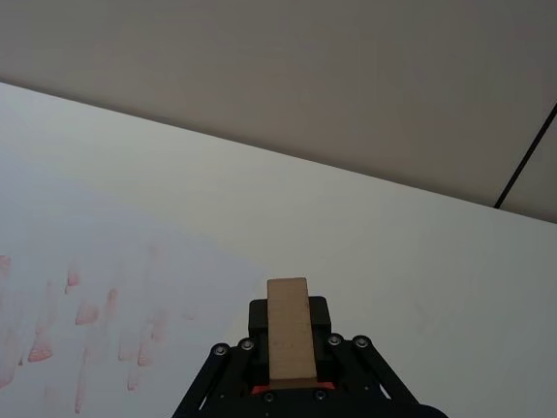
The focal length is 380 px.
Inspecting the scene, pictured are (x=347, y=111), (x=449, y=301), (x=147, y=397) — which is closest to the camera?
(x=147, y=397)

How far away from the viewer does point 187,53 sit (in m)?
0.376

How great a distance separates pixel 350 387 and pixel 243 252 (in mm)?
192

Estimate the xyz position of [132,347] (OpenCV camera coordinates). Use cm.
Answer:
(-9.4, 8.9, 24.4)

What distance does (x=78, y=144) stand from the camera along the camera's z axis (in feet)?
1.210

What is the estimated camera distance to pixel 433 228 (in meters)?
0.346

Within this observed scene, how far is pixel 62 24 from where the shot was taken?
393 mm

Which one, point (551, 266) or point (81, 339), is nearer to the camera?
point (81, 339)

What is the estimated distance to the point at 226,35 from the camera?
0.355m

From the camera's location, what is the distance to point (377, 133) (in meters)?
0.367

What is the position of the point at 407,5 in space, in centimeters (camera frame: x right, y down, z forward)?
(10.3, -16.4, 30.4)

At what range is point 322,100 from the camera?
365mm

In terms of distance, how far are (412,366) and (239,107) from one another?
28.3 centimetres

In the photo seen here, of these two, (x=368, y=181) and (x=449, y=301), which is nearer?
(x=449, y=301)

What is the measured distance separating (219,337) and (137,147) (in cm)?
21.2

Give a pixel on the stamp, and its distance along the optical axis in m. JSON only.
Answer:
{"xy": [289, 331], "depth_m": 0.143}

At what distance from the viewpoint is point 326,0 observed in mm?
317

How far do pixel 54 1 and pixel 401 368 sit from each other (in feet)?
1.506
